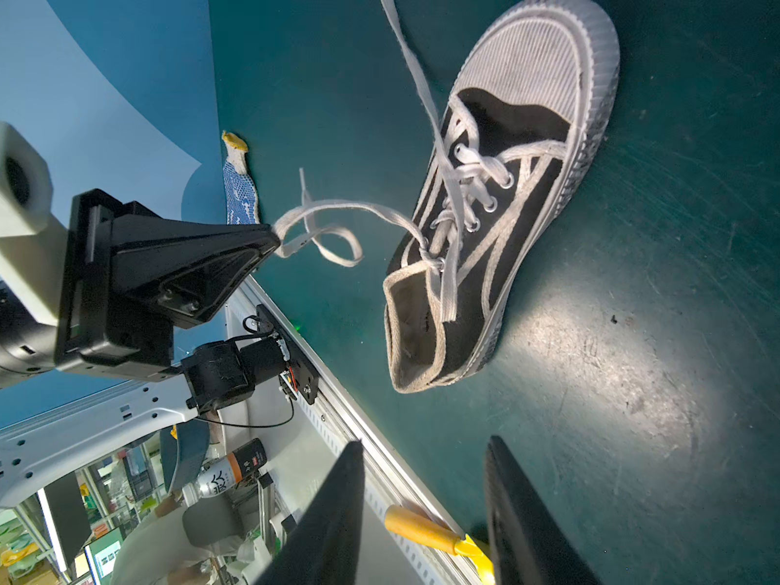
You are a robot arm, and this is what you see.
Q1. Which way should you move, and how far in each direction, so you point directly at the shoe at pixel column 520, row 126? Answer in millimetres. Leave out the unit. Use signs: + is right and down.
A1. [+58, -71]

Q2. Would the gripper still be short of the shoe at pixel column 520, row 126 after advancing 80 millimetres in the direction it points? (Y/N)
A2. Y

